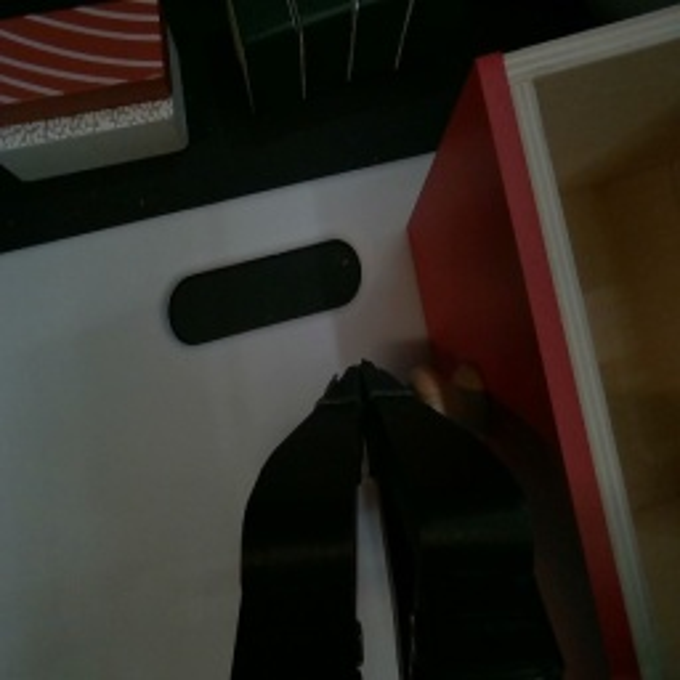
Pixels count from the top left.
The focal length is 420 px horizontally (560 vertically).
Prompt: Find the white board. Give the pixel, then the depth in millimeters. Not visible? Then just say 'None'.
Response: (160,402), 152 mm

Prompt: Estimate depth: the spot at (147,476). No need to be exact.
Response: 150 mm.

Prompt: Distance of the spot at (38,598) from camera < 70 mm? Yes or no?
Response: No.

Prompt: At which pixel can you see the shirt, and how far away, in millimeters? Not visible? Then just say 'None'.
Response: None

